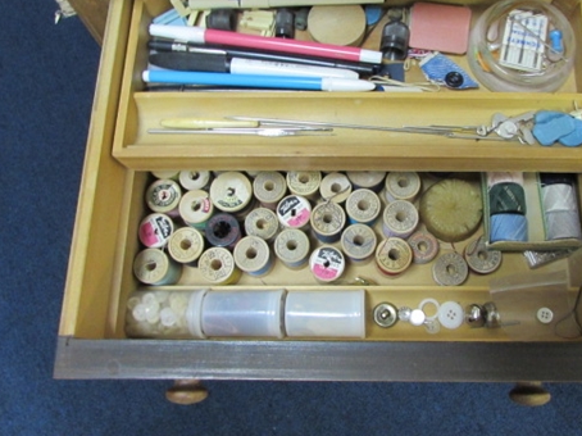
- Is the black pen located at (258, 57) nearer than 260mm to the camera or not? True or false?
- False.
- Estimate depth: the white plastic cylinder located at (326, 314).
- The image puts the white plastic cylinder located at (326, 314) at a depth of 519mm.
- How far into the scene is the round plastic container located at (522, 46), counting from the camera?
- The distance between the lens and the round plastic container located at (522, 46) is 534mm.
